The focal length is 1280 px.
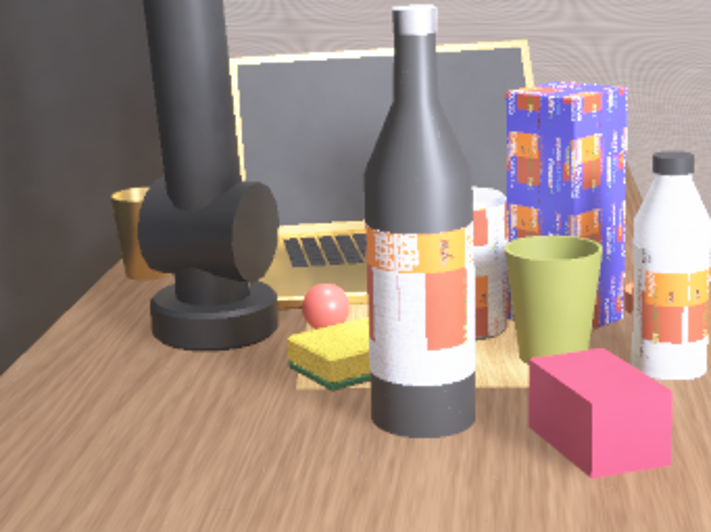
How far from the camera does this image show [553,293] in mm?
1026

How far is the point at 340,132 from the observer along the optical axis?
147.0 cm

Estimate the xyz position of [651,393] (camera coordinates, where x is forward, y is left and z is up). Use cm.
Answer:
(86.5, -19.1, -8.2)

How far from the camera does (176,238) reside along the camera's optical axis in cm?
109.8

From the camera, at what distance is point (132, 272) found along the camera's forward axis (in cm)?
132.0

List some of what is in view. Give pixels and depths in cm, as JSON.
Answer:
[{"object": "block", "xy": [601, 412], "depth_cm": 85.3}, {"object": "bottle", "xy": [670, 274], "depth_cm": 100.3}, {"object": "ball", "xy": [326, 305], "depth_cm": 112.8}]

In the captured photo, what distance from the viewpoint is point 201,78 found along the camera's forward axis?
1053 mm

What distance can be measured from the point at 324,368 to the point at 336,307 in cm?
12.2

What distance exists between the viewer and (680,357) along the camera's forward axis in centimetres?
102.1

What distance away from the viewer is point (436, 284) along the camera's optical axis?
2.945 ft

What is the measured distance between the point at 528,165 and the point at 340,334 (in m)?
0.220

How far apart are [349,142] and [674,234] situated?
0.546 metres

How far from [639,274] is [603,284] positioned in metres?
0.117

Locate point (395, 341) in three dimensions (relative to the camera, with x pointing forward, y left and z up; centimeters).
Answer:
(91.4, -2.7, -5.3)

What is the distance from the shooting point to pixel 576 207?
42.96 inches
